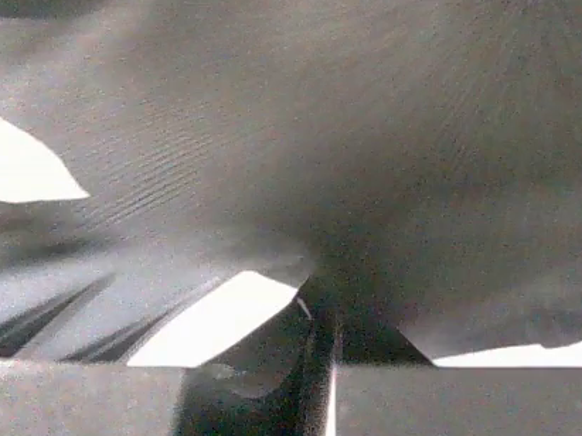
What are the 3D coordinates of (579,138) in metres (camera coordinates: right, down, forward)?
(0.063, -0.017, 0.115)

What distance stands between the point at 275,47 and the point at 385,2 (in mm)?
28

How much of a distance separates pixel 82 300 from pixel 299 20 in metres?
0.088

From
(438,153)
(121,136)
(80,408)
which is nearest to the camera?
(80,408)

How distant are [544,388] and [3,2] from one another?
0.559 feet

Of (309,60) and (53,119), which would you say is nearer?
(309,60)

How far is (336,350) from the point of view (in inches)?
3.59

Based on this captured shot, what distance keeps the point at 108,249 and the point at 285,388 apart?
0.089 meters

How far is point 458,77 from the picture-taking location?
0.385ft

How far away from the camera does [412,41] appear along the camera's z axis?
0.385 feet

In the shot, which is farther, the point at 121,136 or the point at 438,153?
the point at 121,136

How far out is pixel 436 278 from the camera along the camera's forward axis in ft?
0.461

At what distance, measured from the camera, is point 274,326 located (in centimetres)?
10.0

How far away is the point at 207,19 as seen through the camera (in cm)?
13.4

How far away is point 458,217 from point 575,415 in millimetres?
104

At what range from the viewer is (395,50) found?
119 millimetres

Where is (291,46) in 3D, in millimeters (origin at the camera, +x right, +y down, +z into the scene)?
(0, -39, 127)

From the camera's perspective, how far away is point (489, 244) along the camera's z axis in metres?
0.134

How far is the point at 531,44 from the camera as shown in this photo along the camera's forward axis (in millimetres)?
109

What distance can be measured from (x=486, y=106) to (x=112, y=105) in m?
0.092

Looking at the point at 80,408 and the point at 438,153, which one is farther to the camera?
the point at 438,153

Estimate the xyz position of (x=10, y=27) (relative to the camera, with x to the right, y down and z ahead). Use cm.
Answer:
(-7.4, -5.1, 15.7)

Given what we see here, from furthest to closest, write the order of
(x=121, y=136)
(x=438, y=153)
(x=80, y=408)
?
(x=121, y=136), (x=438, y=153), (x=80, y=408)
